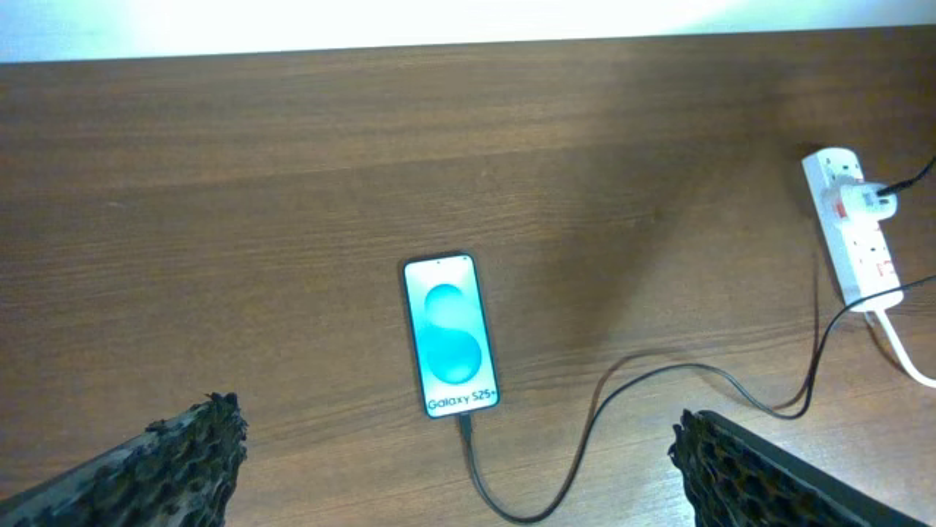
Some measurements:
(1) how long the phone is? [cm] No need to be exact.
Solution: 16
